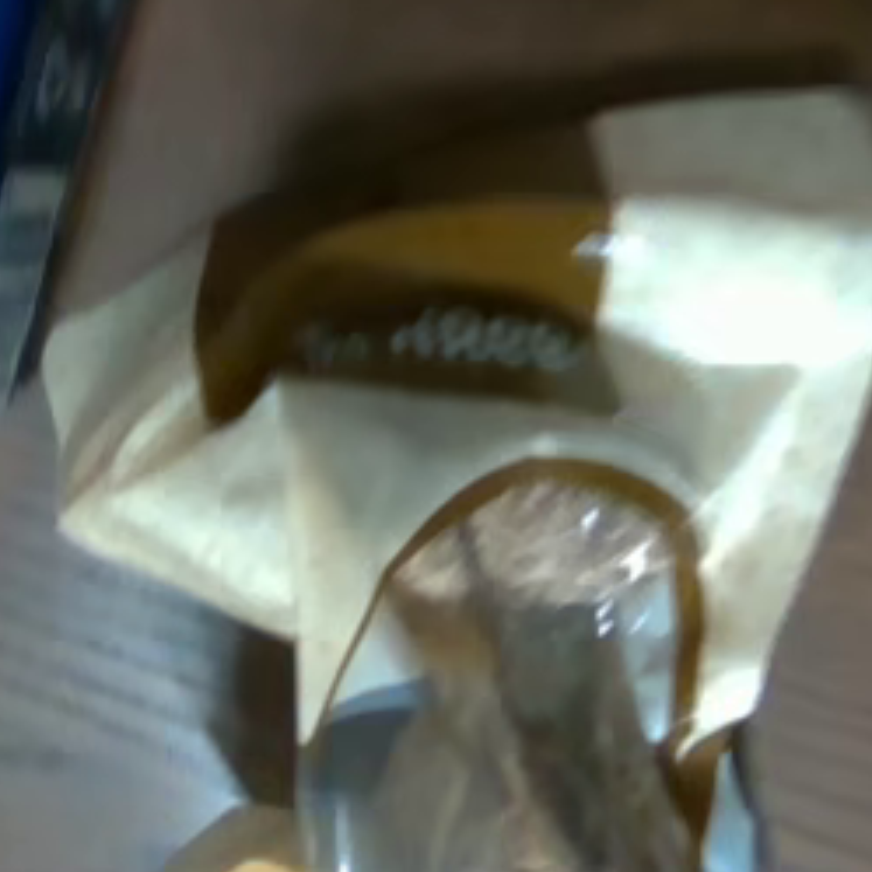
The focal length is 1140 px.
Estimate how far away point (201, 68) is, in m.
0.211
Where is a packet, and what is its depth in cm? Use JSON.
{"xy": [460, 414], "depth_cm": 16.6}
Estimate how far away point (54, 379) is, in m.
0.218
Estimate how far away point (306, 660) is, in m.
0.151
